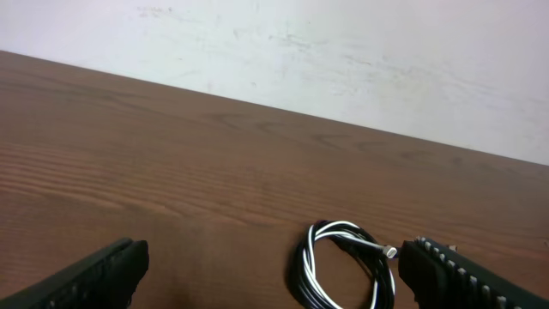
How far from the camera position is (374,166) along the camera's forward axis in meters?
0.50

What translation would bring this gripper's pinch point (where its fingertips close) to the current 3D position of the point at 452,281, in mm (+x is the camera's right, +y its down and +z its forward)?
(47, -1, -23)

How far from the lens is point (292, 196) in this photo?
37.6cm

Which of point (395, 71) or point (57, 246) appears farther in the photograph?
point (395, 71)

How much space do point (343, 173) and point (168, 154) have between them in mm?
269

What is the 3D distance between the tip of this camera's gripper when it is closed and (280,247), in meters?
0.22

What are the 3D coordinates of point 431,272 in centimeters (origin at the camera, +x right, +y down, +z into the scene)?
(4.5, 3.4, 8.0)

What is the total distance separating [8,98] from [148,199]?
290mm

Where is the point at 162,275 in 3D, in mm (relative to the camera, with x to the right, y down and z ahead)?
(-100, 106, 243)

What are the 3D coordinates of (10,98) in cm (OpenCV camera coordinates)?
(-38.3, -8.1, 39.8)

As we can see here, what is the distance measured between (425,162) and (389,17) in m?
0.29

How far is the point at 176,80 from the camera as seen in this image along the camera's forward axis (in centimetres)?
54.7

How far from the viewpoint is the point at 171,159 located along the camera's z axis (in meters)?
0.38

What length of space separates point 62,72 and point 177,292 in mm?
480

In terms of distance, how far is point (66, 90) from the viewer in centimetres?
45.2

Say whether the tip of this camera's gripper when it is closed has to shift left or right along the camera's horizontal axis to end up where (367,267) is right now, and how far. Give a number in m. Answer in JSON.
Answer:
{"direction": "right", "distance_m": 0.100}

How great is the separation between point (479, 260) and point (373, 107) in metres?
0.35

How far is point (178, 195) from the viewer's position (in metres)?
0.33

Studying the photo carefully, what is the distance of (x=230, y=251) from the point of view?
28.1 cm

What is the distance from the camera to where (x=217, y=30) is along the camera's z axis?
505 mm

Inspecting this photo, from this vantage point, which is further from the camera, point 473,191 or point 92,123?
point 473,191

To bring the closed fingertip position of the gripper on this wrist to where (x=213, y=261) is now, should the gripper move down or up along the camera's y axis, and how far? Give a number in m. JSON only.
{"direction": "down", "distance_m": 0.069}

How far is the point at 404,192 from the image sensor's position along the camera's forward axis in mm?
453

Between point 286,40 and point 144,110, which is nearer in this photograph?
point 144,110

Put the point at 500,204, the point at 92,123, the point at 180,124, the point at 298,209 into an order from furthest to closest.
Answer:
1. the point at 500,204
2. the point at 180,124
3. the point at 92,123
4. the point at 298,209

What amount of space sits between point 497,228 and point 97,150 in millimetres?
597

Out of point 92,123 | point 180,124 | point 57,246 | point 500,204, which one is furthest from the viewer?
point 500,204
